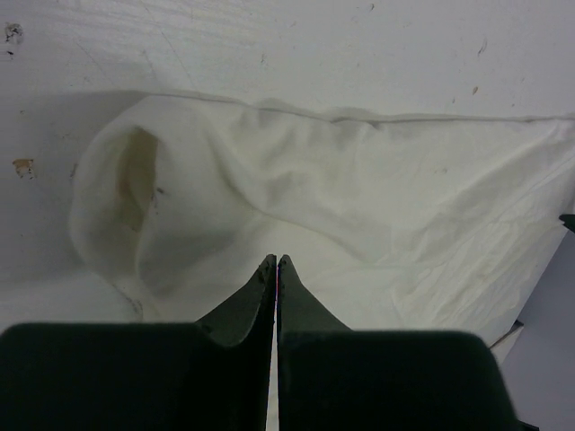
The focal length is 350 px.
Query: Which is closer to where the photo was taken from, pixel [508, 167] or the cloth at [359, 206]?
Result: the cloth at [359, 206]
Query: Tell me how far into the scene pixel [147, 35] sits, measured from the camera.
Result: 0.111 m
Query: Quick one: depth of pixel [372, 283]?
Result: 0.271 m
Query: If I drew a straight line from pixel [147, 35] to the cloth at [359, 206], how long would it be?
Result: 0.145 m
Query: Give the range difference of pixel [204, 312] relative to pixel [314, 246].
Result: -0.032 m
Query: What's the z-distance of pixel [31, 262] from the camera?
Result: 0.122 m
